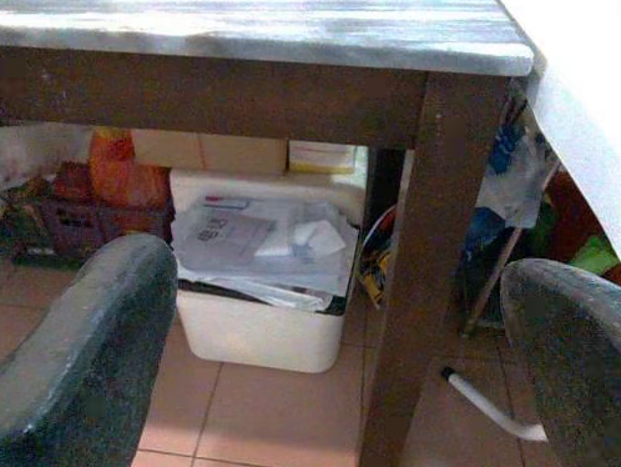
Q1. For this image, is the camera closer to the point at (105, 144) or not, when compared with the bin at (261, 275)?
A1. No.

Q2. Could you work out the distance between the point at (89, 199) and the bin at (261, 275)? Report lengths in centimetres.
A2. 50.6

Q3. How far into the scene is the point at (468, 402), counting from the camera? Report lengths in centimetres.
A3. 93.0

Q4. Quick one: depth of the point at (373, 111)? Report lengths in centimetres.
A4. 40.7

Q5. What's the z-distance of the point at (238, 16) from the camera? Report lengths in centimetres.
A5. 39.0

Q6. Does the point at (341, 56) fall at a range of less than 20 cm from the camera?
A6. No.

